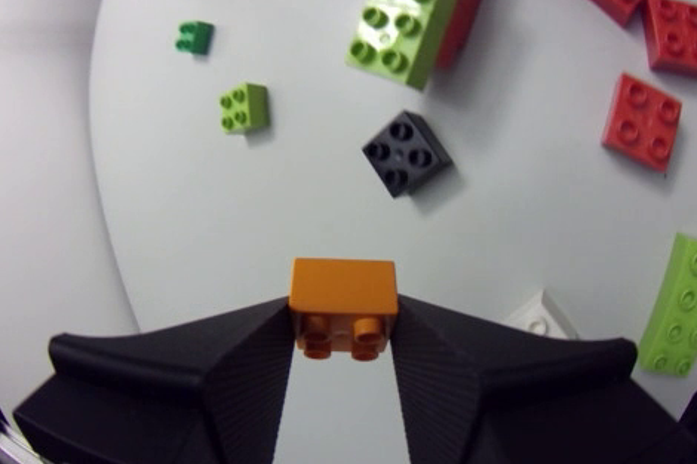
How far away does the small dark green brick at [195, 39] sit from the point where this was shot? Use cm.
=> 25.6
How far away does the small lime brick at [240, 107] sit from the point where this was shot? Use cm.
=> 22.2
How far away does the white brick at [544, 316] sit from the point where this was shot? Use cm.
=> 12.5
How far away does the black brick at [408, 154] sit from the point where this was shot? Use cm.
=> 15.3
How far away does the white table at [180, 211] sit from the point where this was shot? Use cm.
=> 33.1
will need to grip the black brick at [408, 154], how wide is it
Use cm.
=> 3.4
